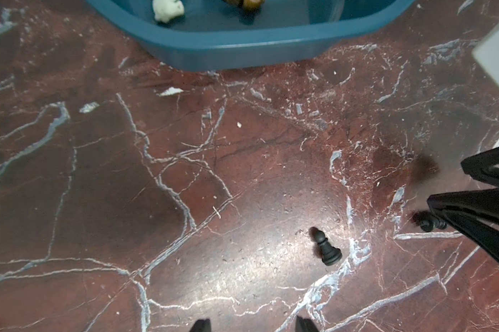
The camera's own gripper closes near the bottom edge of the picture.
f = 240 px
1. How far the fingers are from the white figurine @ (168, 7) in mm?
164 mm
